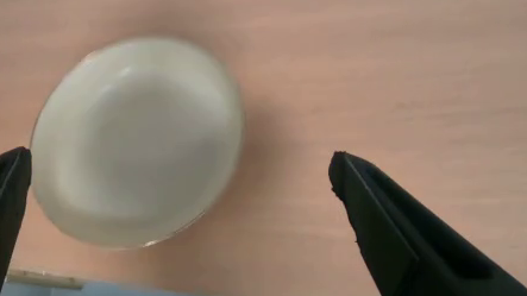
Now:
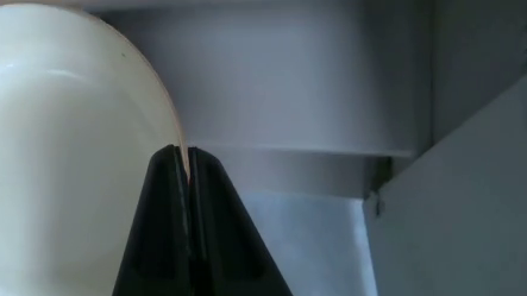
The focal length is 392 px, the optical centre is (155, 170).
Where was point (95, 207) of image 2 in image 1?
out of view
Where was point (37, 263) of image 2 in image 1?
out of view
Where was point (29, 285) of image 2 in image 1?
out of view
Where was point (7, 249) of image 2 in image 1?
out of view
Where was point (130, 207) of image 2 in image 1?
out of view
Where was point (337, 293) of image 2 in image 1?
out of view
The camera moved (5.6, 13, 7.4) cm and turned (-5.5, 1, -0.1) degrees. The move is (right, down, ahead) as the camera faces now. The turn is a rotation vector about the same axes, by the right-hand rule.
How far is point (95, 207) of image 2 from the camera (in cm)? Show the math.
In image 1: out of view, so can't triangulate
Depth by eye ~ 16.6 cm
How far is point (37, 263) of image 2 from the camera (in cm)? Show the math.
In image 1: out of view, so can't triangulate
Depth by eye ~ 16.7 cm
